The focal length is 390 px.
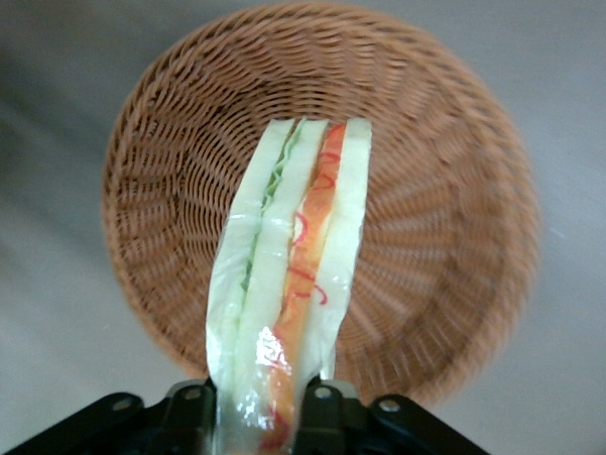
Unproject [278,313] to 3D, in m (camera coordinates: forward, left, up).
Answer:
(0.129, 0.008, -0.028)

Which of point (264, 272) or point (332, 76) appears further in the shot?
point (332, 76)

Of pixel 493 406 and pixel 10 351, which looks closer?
pixel 493 406

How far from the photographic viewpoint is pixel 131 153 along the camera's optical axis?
275 millimetres

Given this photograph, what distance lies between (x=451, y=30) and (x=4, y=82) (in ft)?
1.193

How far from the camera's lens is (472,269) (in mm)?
262

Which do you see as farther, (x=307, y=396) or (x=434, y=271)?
(x=434, y=271)

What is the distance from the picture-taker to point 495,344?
9.62 inches

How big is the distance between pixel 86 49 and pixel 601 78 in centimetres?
36.6

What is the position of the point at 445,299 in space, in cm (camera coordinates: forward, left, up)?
(28.2, -10.3, -5.2)

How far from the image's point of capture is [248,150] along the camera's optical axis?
28.9 cm

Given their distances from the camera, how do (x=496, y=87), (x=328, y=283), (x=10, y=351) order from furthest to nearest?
(x=10, y=351), (x=496, y=87), (x=328, y=283)

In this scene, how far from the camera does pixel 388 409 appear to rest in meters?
0.106

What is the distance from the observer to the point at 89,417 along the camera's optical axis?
103 mm

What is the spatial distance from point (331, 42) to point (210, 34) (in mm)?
73

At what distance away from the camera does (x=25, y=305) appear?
41.3 cm

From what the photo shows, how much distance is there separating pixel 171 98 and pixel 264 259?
0.586 feet

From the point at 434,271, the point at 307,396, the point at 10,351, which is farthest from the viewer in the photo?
the point at 10,351

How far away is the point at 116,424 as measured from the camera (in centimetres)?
10.0

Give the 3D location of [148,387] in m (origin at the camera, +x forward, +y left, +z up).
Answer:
(0.407, 0.163, -0.170)

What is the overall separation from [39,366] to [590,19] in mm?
583

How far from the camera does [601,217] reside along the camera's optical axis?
0.262 metres

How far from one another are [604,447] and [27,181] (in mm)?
546
